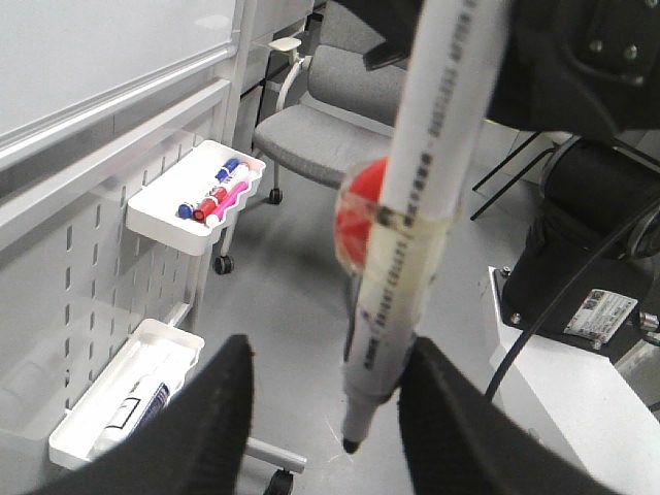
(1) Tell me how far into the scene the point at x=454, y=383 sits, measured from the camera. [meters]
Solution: About 0.091 meters.
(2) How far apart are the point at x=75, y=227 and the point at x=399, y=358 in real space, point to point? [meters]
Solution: About 0.388 meters.
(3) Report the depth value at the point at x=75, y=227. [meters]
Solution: About 0.423 meters.
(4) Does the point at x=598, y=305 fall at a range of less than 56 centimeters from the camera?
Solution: Yes.
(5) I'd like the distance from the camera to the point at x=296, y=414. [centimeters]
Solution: About 121.4 centimeters.
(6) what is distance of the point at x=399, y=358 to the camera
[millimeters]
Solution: About 108 millimeters.
